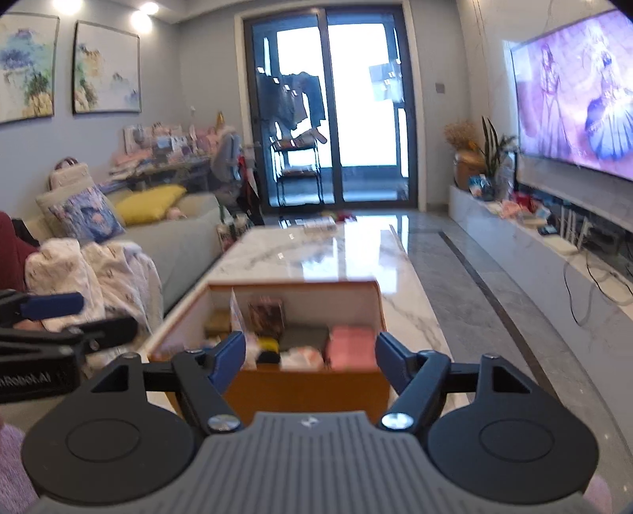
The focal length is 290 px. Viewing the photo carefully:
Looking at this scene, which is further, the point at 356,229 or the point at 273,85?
the point at 273,85

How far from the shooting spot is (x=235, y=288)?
505mm

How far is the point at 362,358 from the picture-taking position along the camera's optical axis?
1.419 ft

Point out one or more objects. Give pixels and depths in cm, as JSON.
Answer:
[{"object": "blue floral cushion", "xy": [89, 216], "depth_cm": 117.1}, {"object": "beige sofa", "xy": [190, 237], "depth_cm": 143.0}, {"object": "yellow cushion", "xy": [152, 204], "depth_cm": 157.5}]

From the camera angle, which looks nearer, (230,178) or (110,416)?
(110,416)

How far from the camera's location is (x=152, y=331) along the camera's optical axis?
0.99m

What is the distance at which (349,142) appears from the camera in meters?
2.86

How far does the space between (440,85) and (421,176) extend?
97.6cm

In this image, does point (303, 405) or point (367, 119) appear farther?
point (367, 119)

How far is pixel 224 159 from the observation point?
203.7 cm

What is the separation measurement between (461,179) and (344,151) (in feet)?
4.12

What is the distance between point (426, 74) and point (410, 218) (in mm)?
1476

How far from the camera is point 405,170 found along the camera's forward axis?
9.550 ft

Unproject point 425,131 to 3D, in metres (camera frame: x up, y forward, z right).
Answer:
(1.313, 2.520, 1.105)

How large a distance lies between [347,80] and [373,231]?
7.725 feet

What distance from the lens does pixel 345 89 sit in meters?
2.64

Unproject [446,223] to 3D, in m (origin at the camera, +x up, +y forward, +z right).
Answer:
(0.372, 2.422, 1.189)

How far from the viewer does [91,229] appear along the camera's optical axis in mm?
1167
